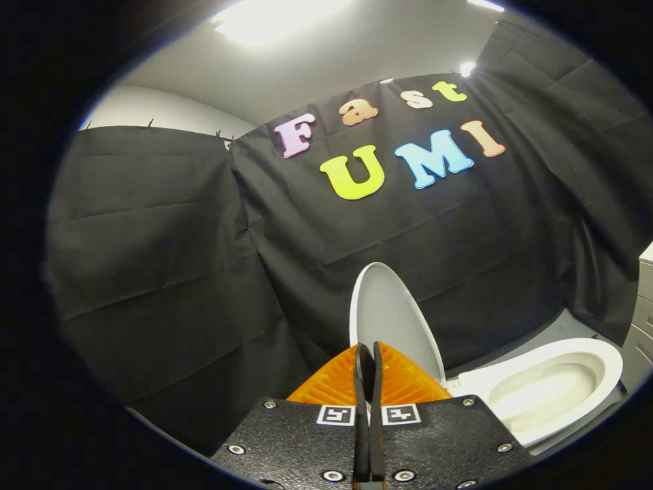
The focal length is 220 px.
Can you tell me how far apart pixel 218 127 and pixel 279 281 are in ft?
6.576

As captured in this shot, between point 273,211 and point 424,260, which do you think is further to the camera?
point 273,211

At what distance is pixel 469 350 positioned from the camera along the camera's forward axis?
0.825m

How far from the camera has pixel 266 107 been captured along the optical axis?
2.269m

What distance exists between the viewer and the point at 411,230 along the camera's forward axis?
3.246 feet

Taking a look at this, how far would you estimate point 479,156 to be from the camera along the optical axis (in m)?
0.908

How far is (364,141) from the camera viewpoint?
111.9 cm

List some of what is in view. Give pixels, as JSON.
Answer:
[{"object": "white oval plastic toilet lid", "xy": [391, 320]}, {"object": "white ceramic toilet bowl", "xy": [547, 391]}, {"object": "black cloth booth wall", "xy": [156, 258]}]

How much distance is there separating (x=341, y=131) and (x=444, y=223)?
839 millimetres

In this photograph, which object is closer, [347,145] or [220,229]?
[220,229]

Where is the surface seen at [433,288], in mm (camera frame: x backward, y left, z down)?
(-921, -486, 229)

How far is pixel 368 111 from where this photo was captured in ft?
3.733

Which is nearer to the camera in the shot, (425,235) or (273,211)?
(425,235)

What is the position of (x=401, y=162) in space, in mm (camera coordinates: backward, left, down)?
(-1047, -372, -504)

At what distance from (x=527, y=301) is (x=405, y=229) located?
794 millimetres

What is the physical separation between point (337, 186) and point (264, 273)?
0.618 meters

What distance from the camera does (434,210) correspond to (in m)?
0.968

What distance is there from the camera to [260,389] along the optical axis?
662mm
